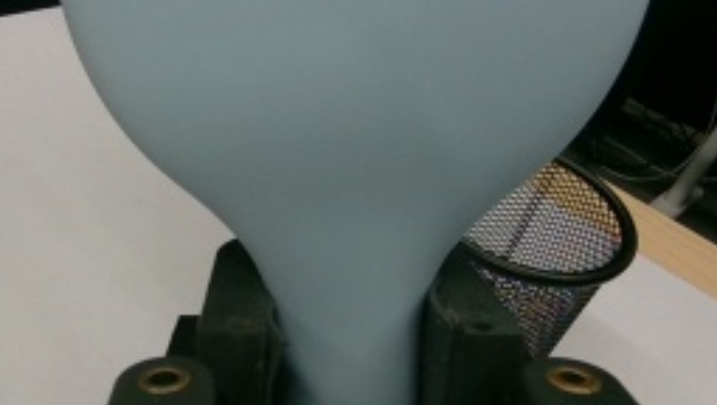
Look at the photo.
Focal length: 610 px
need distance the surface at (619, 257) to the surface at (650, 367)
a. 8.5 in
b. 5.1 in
b

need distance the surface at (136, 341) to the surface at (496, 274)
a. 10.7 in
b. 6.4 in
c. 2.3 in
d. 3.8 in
b

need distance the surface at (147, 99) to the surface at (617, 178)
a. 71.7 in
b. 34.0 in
a

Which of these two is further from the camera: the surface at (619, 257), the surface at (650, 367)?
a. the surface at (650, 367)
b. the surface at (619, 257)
a

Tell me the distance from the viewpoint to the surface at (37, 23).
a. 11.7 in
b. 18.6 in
b

